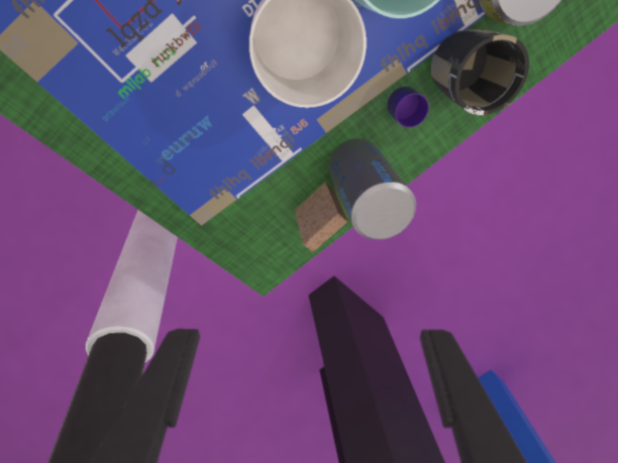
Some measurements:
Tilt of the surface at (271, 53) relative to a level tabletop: 0°
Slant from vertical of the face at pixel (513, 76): 1°
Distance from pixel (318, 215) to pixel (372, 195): 0.10 meters
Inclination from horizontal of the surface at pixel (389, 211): 0°
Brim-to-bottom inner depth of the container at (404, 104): 0.03 meters
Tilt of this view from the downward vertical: 35°
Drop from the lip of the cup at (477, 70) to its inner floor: 0.06 meters
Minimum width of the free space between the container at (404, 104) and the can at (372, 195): 0.04 meters
